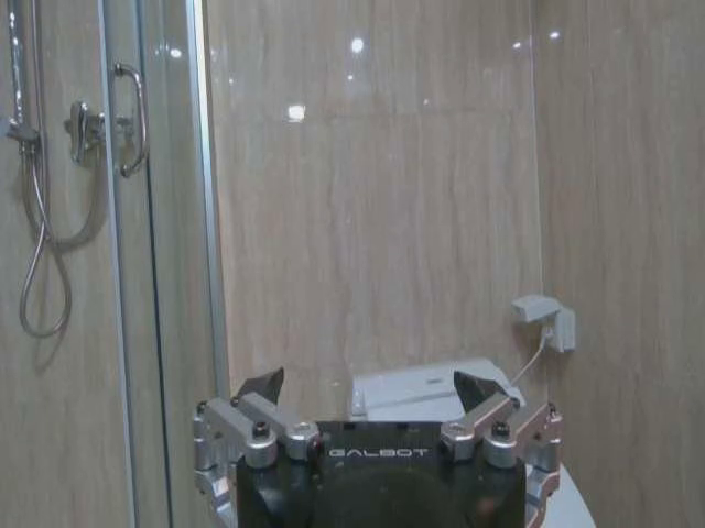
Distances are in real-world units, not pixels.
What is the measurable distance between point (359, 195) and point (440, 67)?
0.420m

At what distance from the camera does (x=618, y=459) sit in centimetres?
95.5

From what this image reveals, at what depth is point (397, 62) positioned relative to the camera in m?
1.162

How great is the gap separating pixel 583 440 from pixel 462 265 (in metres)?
0.547

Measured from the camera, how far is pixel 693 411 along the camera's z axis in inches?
29.60

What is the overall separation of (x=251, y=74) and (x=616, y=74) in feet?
3.344

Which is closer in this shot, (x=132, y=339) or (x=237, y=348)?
(x=132, y=339)

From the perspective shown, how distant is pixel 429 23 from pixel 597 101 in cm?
54.0

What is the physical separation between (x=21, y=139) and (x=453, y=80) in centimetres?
131.3

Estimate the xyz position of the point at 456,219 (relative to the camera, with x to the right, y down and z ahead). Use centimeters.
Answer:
(34.4, -12.3, 120.7)

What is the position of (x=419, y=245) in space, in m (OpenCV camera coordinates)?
(0.213, -0.055, 1.190)

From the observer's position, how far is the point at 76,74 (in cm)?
106.3

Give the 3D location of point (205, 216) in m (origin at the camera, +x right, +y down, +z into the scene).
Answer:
(-0.454, -0.117, 1.074)

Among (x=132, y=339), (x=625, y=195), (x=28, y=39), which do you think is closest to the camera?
(x=132, y=339)

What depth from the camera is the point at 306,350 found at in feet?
3.738

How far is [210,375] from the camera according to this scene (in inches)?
42.30

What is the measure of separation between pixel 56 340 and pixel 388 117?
112.7 centimetres

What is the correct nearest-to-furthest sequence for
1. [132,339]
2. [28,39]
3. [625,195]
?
[132,339]
[625,195]
[28,39]

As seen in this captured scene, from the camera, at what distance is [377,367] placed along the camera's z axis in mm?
1162

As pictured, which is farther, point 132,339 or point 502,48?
point 502,48

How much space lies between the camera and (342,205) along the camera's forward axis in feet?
3.795

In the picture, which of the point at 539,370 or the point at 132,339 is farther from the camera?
the point at 539,370

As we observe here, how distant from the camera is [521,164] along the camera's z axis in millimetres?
1225
